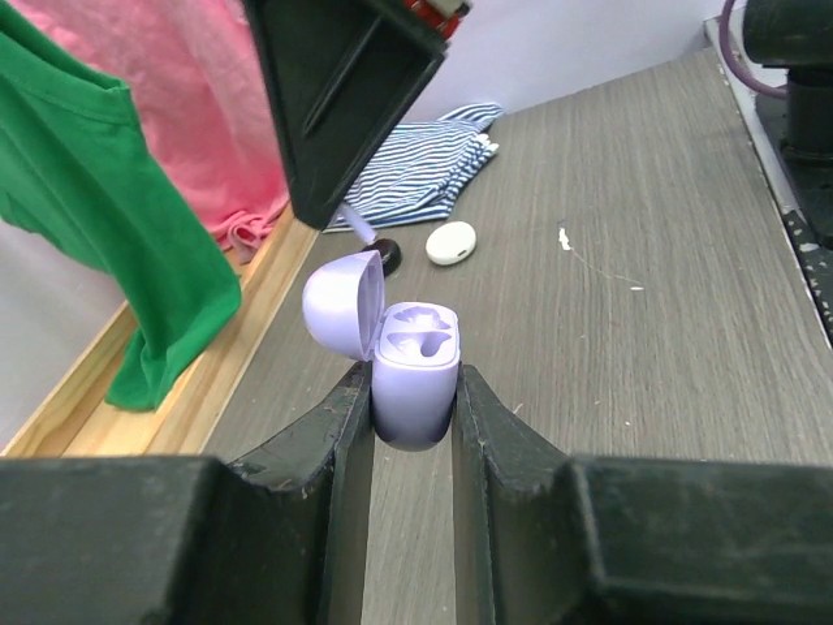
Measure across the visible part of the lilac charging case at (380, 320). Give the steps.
Physical span ≈ 4.9 cm
Edge pixels: (339, 258), (448, 422)
Span in the image = sqrt((448 - 339)^2 + (422 - 258)^2) = 197 px
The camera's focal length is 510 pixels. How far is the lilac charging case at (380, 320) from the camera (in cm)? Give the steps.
Distance = focal length * physical span / span in the image = 510 * 4.9 / 197 = 12.7 cm
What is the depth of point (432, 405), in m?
0.116
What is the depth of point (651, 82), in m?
0.553
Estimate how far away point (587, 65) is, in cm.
65.2
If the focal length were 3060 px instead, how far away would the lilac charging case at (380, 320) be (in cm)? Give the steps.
Distance = focal length * physical span / span in the image = 3060 * 4.9 / 197 = 76.1 cm
